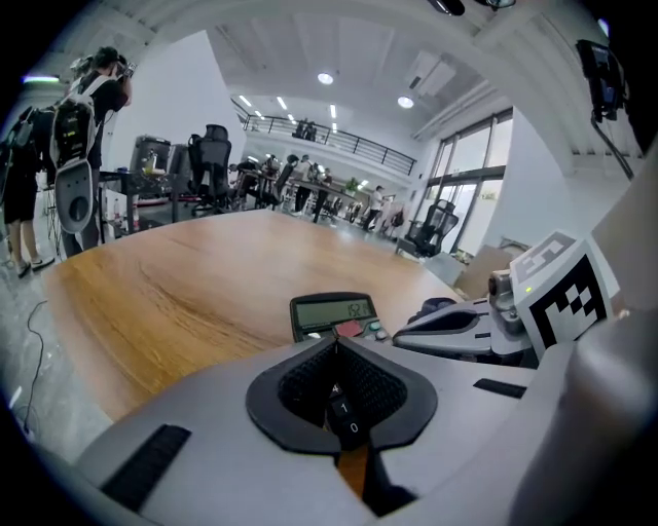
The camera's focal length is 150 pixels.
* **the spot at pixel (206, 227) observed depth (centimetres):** 37
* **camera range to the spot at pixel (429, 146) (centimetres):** 436
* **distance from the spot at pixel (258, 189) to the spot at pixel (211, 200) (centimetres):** 80
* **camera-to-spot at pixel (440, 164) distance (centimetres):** 422
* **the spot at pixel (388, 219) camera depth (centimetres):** 531
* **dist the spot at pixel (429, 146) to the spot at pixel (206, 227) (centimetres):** 687
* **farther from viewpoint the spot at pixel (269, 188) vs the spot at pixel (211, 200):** spot at pixel (269, 188)
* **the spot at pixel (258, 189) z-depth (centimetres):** 218
